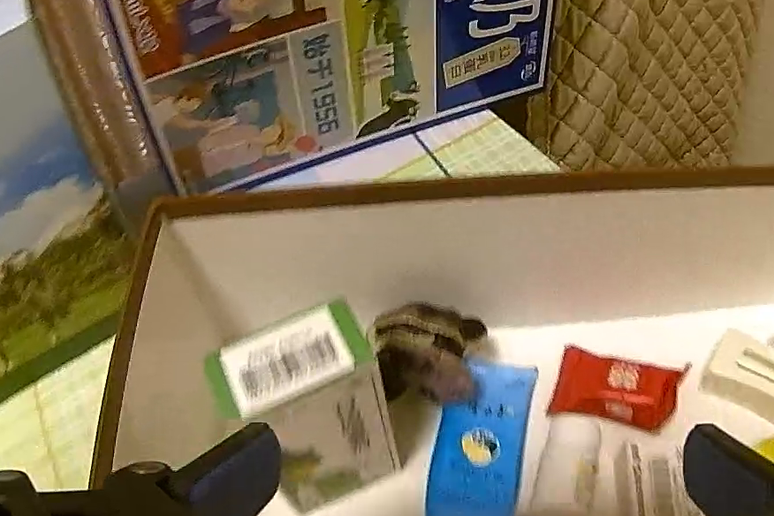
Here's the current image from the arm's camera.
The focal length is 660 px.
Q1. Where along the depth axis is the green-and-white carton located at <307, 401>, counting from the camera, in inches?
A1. I'd estimate 8.3 in.

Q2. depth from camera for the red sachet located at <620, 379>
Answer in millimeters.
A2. Somewhere near 315 mm.

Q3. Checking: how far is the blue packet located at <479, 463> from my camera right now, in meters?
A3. Maybe 0.302 m.

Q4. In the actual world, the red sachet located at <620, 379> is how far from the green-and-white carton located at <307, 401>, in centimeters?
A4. I'd say 16.3 cm.

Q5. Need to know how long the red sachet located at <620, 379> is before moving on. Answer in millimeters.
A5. I'd put the red sachet located at <620, 379> at 61 mm.

